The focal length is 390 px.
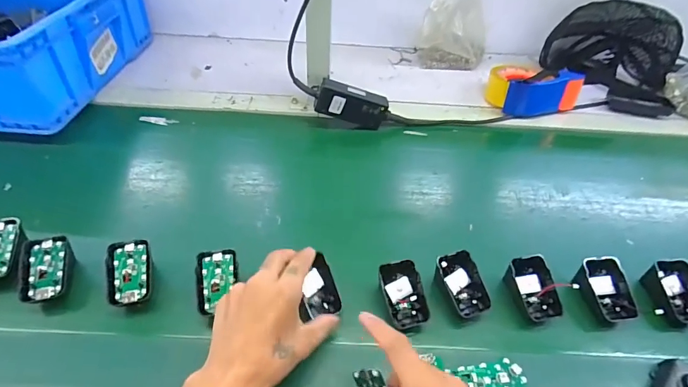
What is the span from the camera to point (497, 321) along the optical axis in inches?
17.20

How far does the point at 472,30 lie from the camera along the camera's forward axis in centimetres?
78.4

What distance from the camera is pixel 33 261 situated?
1.370 feet

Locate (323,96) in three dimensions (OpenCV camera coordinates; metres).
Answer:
(-0.033, -0.154, 0.613)

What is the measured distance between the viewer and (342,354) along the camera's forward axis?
400mm

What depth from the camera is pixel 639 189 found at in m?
0.589

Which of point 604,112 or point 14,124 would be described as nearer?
point 14,124

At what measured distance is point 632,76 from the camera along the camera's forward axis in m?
0.821

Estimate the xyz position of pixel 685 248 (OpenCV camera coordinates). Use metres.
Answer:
(0.482, 0.078, 0.545)

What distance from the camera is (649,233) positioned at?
531 millimetres

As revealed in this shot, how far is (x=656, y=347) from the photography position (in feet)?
1.383

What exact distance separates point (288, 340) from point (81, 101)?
22.65 inches

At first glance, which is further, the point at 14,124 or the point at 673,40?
the point at 673,40

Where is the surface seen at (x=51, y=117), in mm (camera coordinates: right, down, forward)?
(-440, -115, 581)

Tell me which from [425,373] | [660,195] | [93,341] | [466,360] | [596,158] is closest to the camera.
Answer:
[425,373]

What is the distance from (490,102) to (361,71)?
0.847 ft

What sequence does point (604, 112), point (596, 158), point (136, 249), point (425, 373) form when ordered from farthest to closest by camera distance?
point (596, 158)
point (604, 112)
point (136, 249)
point (425, 373)

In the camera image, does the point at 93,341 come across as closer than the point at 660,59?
Yes

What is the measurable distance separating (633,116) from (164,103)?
2.837ft

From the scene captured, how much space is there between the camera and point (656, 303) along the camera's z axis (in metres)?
0.445

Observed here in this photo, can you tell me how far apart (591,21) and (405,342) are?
801 millimetres

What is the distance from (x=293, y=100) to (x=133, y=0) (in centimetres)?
41.9

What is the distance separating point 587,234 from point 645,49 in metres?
0.535
